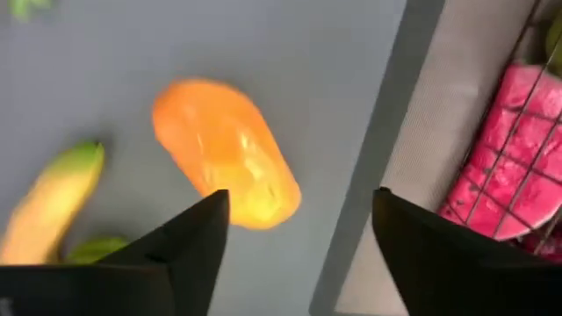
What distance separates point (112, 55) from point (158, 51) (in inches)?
1.34

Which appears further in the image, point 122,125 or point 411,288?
point 122,125

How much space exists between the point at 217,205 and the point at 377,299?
11.59 inches

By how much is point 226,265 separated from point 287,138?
141 millimetres

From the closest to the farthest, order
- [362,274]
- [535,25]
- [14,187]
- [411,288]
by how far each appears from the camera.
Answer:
1. [411,288]
2. [535,25]
3. [14,187]
4. [362,274]

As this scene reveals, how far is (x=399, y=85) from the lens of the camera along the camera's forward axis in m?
0.21

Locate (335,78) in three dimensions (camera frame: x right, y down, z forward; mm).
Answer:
(43, -61, 222)

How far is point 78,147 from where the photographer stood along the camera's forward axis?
209 millimetres

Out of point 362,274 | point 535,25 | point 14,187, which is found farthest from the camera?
point 362,274

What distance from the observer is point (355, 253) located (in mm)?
290

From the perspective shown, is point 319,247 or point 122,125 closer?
point 122,125

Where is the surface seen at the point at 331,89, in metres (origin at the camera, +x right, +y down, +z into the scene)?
(0.041, -0.054, 0.226)

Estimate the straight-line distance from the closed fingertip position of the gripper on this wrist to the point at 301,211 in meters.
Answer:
0.16

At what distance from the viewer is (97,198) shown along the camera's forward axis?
247 millimetres

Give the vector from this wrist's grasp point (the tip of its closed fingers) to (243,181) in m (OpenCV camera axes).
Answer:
(-0.036, -0.001, 0.098)

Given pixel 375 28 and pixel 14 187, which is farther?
pixel 14 187

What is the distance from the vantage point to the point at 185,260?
6.6 cm

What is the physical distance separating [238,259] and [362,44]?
22.0 cm

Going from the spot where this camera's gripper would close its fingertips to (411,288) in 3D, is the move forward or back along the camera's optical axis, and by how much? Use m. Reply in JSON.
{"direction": "back", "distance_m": 0.028}

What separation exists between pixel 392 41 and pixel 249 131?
0.12 m

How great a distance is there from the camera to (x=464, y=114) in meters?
0.22

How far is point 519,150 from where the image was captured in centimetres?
22.1

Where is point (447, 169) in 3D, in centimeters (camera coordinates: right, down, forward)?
(14.3, 1.0, 24.1)

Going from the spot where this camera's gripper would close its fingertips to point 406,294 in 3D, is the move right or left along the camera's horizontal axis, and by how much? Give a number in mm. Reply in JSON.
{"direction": "right", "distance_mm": 27}

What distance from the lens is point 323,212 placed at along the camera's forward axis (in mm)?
271

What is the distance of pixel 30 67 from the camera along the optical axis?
210mm

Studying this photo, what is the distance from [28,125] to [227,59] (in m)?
0.17
